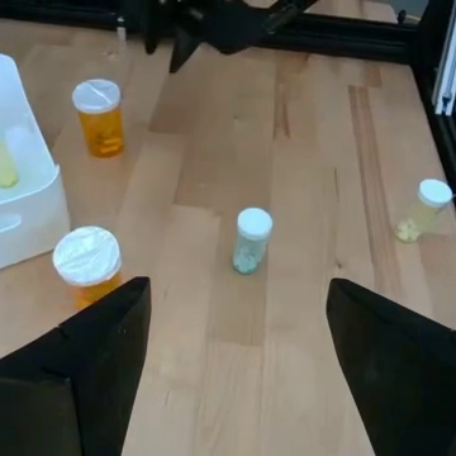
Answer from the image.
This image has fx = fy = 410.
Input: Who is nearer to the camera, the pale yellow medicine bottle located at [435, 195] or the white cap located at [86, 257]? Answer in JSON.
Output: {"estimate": "white cap"}
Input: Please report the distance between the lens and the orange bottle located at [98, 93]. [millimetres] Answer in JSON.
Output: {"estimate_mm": 391}
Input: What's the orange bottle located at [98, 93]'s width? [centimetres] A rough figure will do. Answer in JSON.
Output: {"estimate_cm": 4}
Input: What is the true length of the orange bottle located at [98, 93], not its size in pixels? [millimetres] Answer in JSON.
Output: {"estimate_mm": 75}
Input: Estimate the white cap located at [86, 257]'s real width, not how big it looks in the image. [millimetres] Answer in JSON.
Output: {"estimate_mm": 45}
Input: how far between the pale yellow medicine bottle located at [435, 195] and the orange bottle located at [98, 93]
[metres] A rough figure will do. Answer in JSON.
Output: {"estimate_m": 0.32}
